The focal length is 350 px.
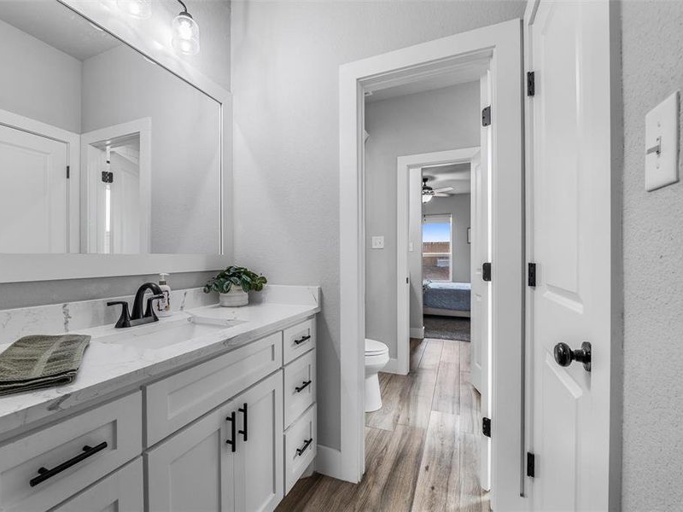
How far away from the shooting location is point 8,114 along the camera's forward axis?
3.43 ft

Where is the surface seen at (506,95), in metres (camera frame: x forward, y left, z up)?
(1.42, -0.66, 0.64)

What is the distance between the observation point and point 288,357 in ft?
4.87

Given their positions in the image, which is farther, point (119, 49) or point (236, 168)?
point (236, 168)

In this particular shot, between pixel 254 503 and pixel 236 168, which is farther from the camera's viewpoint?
pixel 236 168

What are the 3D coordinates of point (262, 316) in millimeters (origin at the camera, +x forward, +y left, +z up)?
(1478, 344, -261)

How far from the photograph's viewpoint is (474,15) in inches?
59.0

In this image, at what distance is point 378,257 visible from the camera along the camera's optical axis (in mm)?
3301

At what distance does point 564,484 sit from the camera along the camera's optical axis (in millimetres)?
980

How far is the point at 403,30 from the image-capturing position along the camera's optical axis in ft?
5.31

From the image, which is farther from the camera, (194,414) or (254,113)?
(254,113)

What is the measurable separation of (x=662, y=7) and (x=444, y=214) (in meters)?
7.84

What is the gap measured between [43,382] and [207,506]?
0.67 meters

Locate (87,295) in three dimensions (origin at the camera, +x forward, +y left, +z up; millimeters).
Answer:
(1269, 969, -152)

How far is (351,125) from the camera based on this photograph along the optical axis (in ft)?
5.55

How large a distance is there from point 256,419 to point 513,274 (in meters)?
1.14

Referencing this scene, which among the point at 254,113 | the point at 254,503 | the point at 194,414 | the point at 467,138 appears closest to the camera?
the point at 194,414

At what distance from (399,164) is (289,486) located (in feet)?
8.68

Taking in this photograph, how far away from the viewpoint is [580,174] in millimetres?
844

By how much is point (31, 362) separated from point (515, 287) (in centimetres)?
155

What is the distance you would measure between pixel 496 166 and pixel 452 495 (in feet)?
4.82

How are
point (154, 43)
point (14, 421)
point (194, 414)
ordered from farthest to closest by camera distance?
point (154, 43) > point (194, 414) > point (14, 421)

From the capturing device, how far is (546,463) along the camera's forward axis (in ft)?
3.90
